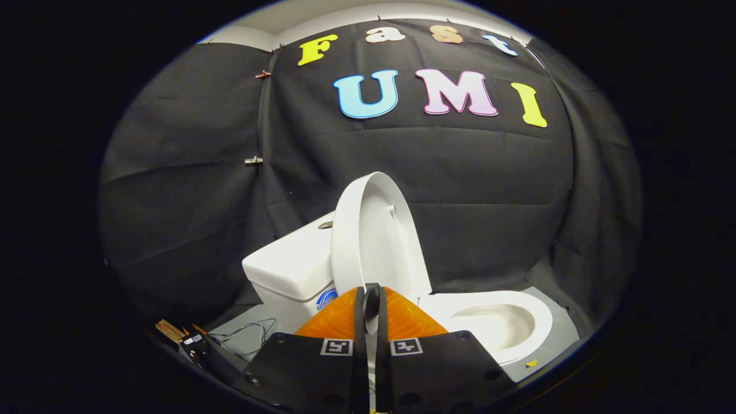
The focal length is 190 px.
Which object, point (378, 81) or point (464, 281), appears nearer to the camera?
point (378, 81)

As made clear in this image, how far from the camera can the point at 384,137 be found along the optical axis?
0.763m

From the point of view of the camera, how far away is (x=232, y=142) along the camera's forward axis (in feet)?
2.293

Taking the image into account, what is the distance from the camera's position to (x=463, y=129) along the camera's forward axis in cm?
68.5

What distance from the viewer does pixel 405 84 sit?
0.681m

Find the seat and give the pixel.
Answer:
(537, 339)

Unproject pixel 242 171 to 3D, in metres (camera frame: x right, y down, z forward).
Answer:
(-0.674, -0.255, 0.782)

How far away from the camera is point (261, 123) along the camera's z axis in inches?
31.36

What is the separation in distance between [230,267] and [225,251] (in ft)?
0.328

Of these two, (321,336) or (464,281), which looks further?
(464,281)

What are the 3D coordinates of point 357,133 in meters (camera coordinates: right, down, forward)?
(-0.067, -0.419, 0.776)

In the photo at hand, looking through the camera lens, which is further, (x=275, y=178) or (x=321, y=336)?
(x=275, y=178)

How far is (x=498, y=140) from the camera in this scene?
655 mm

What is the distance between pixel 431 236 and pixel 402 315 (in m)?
0.775

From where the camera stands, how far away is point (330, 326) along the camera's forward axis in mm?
85

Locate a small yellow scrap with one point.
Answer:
[532,363]

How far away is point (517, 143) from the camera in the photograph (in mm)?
630

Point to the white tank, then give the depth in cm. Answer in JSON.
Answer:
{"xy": [291, 268], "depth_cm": 16.4}

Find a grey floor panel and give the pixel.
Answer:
(561, 322)

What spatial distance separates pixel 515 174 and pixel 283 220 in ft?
3.921

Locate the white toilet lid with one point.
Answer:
(376, 241)

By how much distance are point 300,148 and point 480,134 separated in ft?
2.820
